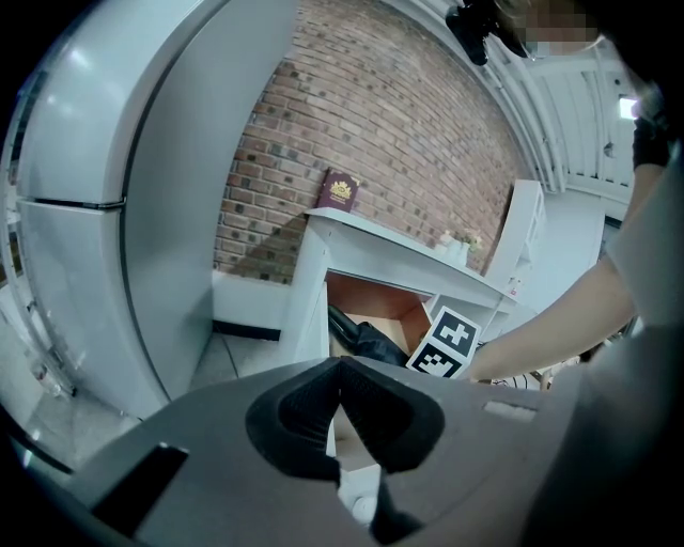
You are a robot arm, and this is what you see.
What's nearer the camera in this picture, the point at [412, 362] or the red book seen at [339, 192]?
The point at [412, 362].
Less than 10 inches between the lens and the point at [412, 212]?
No.
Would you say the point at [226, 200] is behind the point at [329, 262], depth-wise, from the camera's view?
Yes.
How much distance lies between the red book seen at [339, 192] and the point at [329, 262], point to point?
Around 21.3 inches.
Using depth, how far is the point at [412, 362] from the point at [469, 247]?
Around 46.8 inches.
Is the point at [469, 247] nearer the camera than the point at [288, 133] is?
No.
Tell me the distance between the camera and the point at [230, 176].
Around 22.2 inches.
